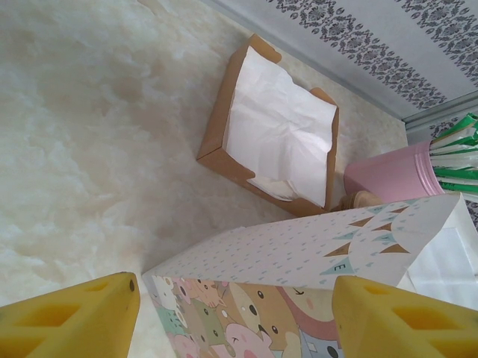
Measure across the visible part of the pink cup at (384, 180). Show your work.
Actual size ≈ 15.3 cm
Edges: (347, 191), (431, 168)
Apparent size = √((431 - 347)² + (191 - 168)²) = 87 px
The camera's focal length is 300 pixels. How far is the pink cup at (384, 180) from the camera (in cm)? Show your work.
Depth = focal length × actual size / apparent size = 300 × 15.3 / 87 = 52.8 cm
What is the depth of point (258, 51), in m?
0.451
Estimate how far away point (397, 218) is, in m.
0.172
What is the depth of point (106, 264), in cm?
29.9
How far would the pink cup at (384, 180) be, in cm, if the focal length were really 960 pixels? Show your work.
Depth = focal length × actual size / apparent size = 960 × 15.3 / 87 = 168.8 cm
